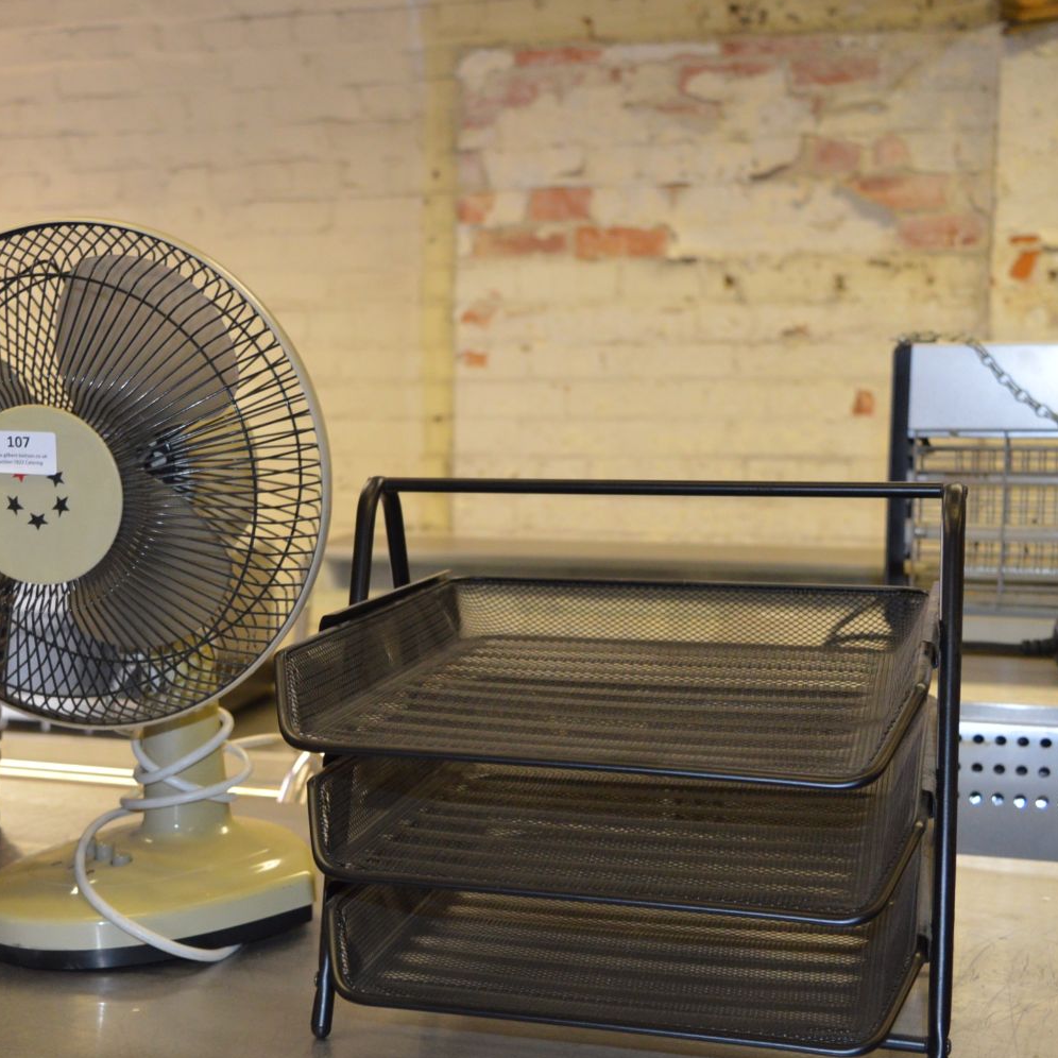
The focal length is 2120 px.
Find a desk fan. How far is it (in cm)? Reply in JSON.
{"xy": [102, 559], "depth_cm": 103.7}
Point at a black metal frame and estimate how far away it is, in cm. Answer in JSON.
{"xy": [948, 728], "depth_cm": 90.7}
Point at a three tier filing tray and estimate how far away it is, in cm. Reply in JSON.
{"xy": [638, 791], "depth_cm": 105.9}
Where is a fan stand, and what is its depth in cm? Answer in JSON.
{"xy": [153, 875], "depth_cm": 109.7}
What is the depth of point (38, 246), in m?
1.029
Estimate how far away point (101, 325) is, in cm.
102.3
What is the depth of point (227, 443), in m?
1.031
